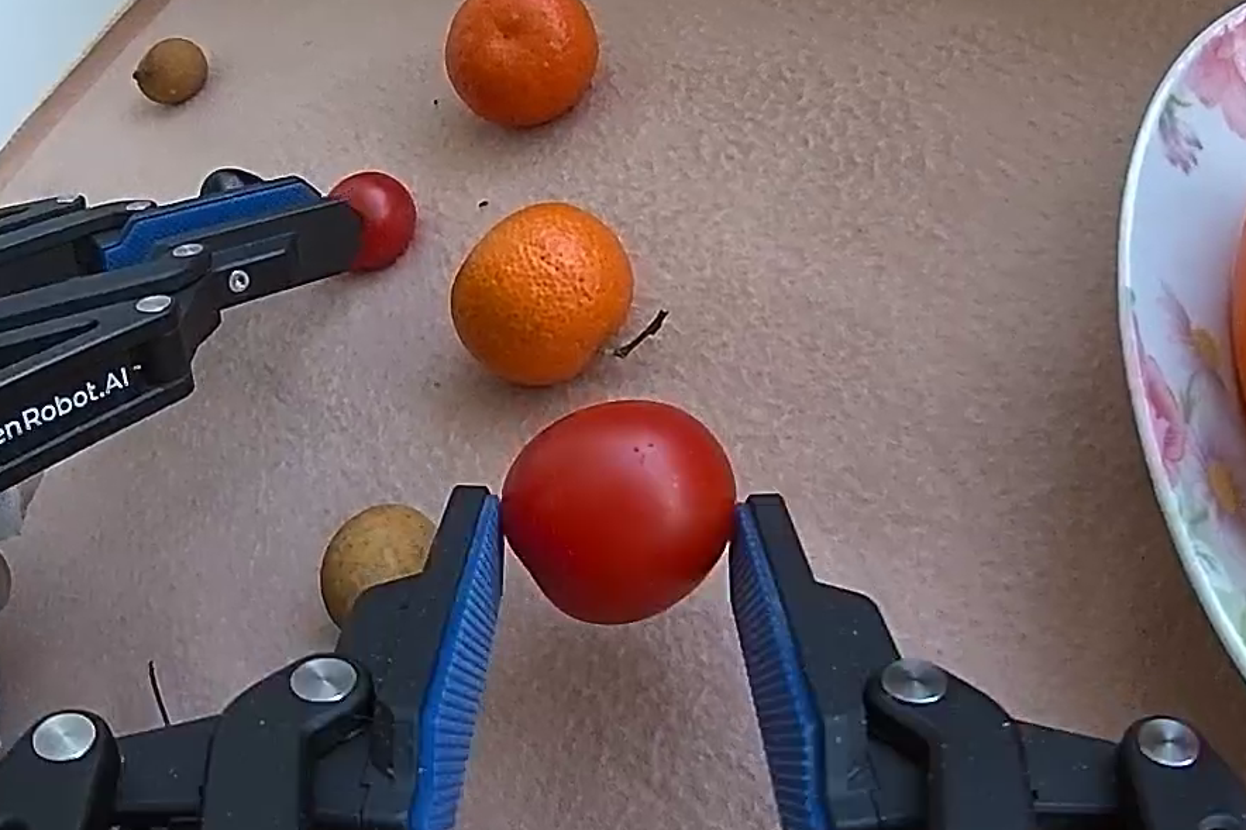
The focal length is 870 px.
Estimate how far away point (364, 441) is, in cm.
19.1
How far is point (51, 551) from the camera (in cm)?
20.3
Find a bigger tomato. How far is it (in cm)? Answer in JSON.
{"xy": [618, 498], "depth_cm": 11.1}
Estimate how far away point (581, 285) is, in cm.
16.6
